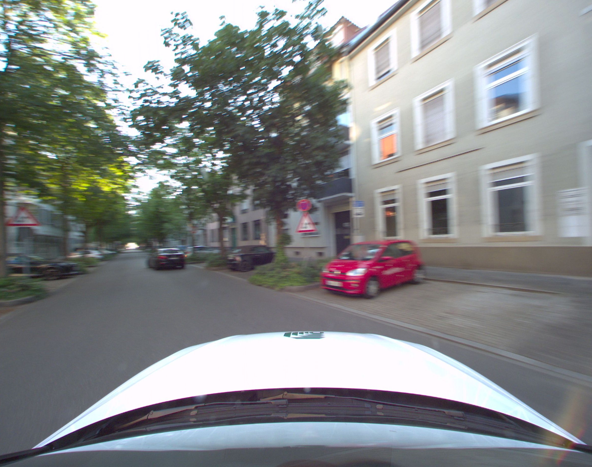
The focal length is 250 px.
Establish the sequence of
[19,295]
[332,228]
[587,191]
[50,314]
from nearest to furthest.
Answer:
1. [50,314]
2. [587,191]
3. [19,295]
4. [332,228]

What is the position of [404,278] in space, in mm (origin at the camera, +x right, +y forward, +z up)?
(3246, 7209, -1320)

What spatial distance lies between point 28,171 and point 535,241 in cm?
1963

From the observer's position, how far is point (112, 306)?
22.1 ft

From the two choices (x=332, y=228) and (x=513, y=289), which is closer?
(x=513, y=289)

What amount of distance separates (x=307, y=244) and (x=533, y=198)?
1240 cm

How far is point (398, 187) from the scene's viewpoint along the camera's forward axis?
38.8ft

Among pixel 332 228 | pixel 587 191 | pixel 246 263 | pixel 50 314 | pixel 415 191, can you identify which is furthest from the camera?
pixel 332 228

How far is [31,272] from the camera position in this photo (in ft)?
43.6

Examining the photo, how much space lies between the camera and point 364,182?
1360 cm

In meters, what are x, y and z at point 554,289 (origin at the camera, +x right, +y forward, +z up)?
(6.36, 5.87, -1.36)

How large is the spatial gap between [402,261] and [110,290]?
34.6 ft

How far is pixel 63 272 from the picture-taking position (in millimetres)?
14031

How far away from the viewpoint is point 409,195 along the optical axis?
37.3 ft

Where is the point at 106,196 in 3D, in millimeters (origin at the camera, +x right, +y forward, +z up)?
(-14835, 19588, 2875)

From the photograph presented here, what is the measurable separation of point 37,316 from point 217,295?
4.21 m

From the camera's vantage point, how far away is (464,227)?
9.47m

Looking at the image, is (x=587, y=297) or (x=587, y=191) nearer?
(x=587, y=297)

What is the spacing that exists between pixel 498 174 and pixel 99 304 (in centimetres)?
1357

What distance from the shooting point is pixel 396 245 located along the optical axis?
23.8 feet

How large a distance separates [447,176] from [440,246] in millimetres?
2854

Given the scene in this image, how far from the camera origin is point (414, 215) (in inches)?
440

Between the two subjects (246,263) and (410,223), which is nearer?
(410,223)
